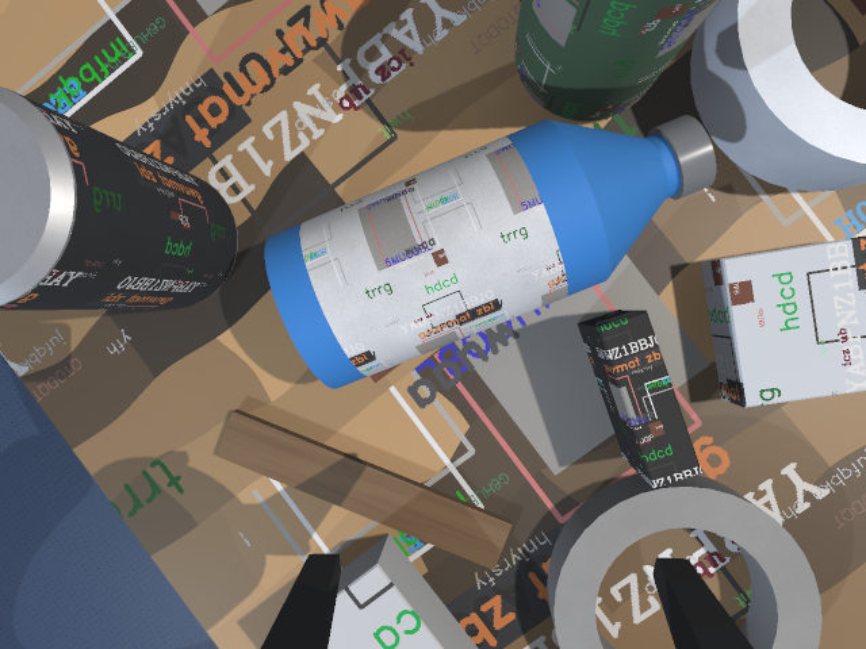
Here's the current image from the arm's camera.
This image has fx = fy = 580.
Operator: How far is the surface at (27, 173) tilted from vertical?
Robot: 90°
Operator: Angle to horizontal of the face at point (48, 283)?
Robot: 89°
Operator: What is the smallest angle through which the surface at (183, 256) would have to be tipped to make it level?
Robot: 90°
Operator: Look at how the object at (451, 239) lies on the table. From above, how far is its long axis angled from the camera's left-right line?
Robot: 22°
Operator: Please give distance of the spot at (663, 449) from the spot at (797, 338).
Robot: 78 mm
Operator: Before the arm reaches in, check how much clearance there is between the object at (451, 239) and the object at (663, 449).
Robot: 15 mm
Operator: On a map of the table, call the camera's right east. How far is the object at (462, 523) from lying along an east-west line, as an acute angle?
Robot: 21°
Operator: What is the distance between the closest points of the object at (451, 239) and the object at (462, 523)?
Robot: 41 mm
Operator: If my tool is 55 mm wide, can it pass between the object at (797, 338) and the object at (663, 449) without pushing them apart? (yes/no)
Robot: no
